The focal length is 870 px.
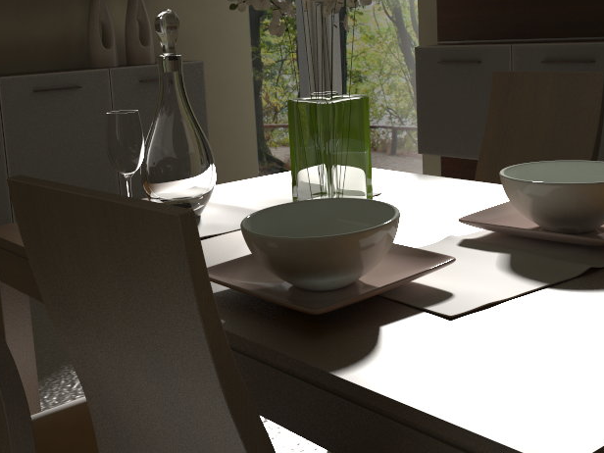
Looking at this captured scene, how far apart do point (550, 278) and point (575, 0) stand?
323cm

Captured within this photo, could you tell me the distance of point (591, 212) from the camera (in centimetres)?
142

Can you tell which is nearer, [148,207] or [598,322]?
[148,207]

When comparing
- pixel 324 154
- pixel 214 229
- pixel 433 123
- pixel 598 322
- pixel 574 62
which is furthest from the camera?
pixel 433 123

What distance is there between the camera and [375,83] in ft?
18.0

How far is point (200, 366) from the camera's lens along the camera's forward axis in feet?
2.75

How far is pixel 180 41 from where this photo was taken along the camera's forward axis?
5005mm

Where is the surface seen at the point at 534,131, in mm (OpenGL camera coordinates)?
(632, 258, -2360)

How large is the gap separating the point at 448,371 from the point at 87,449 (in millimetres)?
773

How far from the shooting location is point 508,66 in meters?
4.08

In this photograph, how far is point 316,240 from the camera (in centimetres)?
116

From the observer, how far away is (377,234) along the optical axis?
3.90ft

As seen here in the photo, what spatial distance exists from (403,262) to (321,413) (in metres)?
0.36

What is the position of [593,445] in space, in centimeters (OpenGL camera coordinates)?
(26, -19, -80)

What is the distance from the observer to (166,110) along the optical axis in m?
1.74

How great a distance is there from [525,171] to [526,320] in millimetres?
540

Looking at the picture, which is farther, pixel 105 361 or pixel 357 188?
pixel 357 188

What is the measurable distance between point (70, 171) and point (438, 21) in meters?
2.16

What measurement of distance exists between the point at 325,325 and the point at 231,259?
38cm

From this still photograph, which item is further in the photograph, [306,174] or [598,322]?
[306,174]

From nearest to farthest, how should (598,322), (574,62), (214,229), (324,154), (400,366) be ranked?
(400,366) < (598,322) < (324,154) < (214,229) < (574,62)

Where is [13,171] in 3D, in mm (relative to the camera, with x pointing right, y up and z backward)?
(-1384, 266, -4138)

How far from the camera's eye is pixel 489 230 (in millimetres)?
1568
